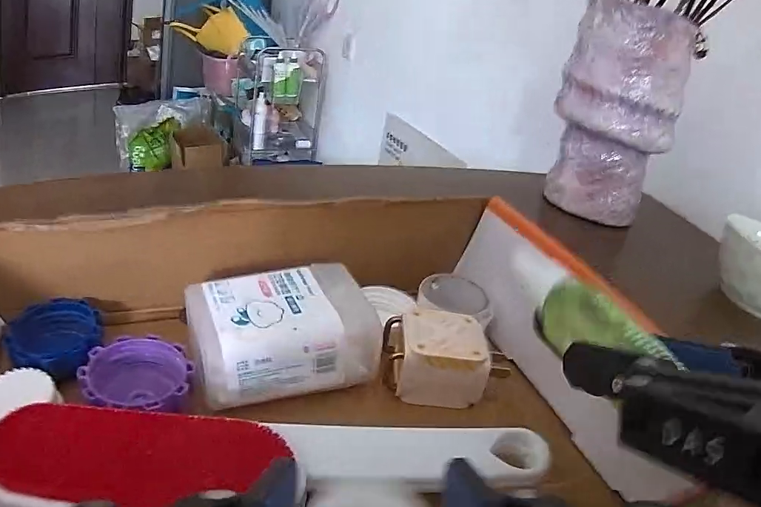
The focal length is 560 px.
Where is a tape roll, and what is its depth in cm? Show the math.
Position in the image: (453, 296)
Endpoints: (422, 283), (491, 310)
Span in the image = √((491 - 422)² + (310 - 283)²) = 74 px
Physical span ≈ 4.3 cm
Depth = focal length · physical span / span in the image = 560 · 4.3 / 74 = 32.5 cm
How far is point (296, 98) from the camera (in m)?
1.793
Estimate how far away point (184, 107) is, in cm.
233.1
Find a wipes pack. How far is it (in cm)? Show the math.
Position in the image: (279, 333)
Endpoints: (191, 349), (377, 318)
Span in the image = √((377 - 191)² + (349 - 318)²) = 189 px
Physical span ≈ 8.6 cm
Depth = focal length · physical span / span in the image = 560 · 8.6 / 189 = 25.5 cm
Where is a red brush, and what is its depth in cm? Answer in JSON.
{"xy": [132, 457], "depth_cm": 18.4}
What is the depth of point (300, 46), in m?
2.051
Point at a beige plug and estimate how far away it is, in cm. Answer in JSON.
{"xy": [439, 357], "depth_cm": 25.5}
